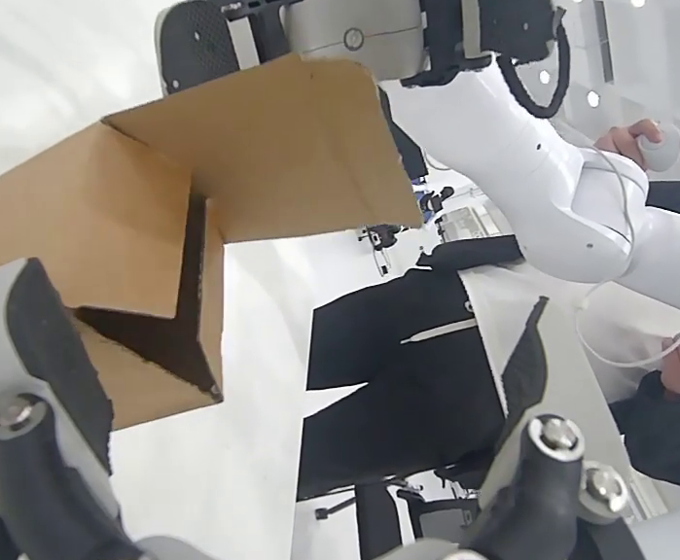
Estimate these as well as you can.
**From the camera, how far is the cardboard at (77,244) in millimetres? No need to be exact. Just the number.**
125

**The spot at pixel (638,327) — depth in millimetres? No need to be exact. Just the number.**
721

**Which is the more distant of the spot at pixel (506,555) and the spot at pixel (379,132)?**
spot at pixel (379,132)

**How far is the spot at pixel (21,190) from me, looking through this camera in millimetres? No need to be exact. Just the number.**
151

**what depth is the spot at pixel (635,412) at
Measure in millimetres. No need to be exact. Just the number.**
703

